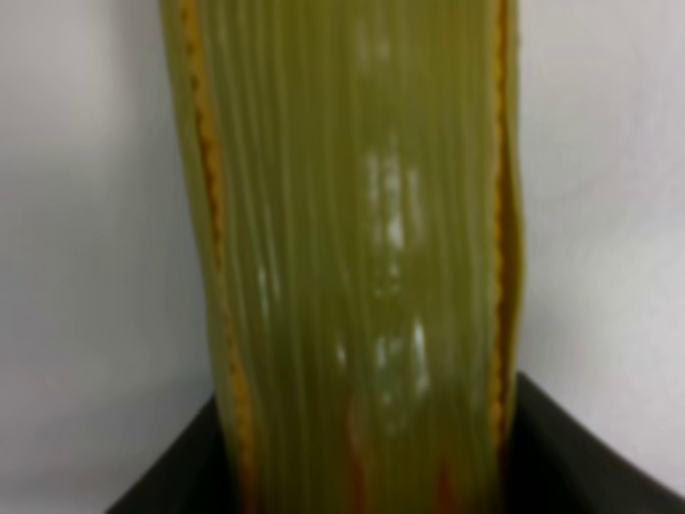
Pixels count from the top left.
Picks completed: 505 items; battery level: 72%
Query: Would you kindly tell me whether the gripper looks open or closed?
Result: Open, with its fingers apart
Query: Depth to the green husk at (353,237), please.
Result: It's roughly 7.5cm from the lens.
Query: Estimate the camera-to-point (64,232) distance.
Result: Roughly 11.0cm from the viewpoint.
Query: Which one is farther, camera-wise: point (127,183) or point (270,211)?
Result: I think point (127,183).
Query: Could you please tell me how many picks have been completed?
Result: 505 items have been picked so far.
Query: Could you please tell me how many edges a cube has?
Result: A cube has 12 edges.
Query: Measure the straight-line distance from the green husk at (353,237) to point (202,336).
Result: Close to 4.9cm.
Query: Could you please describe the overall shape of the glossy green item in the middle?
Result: It is a long, roughly rectangular strip that narrows slightly toward the bottom.
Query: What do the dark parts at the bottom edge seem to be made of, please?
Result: Black plastic or rubber
